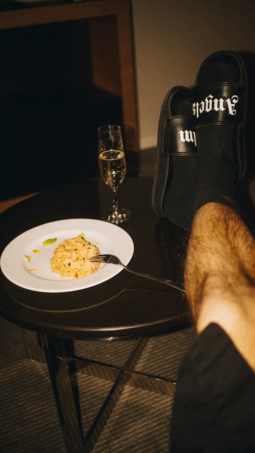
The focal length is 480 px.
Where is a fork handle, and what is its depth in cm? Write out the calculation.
Pixel: (157, 279)
Edges: (122, 265), (185, 290)
Size in pixels = sqrt((185 - 122)^2 + (290 - 265)^2) = 68 px
True size ≈ 10.9 cm
Depth = focal length * true size / size in pixels = 480 * 10.9 / 68 = 76.9 cm
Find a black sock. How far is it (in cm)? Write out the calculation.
Pixel: (216, 166)
Edges: (216, 125), (216, 202)
Size in pixels = 202 - 125 = 77 px
True size ≈ 15.9 cm
Depth = focal length * true size / size in pixels = 480 * 15.9 / 77 = 99.1 cm
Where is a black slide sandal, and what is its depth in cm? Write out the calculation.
Pixel: (175, 158)
Edges: (174, 222), (178, 86)
Size in pixels = sqrt((178 - 174)^2 + (222 - 86)^2) = 136 px
True size ≈ 28.6 cm
Depth = focal length * true size / size in pixels = 480 * 28.6 / 136 = 100.9 cm
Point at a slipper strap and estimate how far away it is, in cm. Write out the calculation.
Pixel: (219, 103)
Edges: (192, 107), (245, 99)
Size in pixels = sqrt((245 - 192)^2 + (107 - 99)^2) = 54 px
True size ≈ 11.6 cm
Depth = focal length * true size / size in pixels = 480 * 11.6 / 54 = 103.1 cm
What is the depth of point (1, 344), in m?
1.195
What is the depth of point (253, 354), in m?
0.642
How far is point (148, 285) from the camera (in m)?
0.781
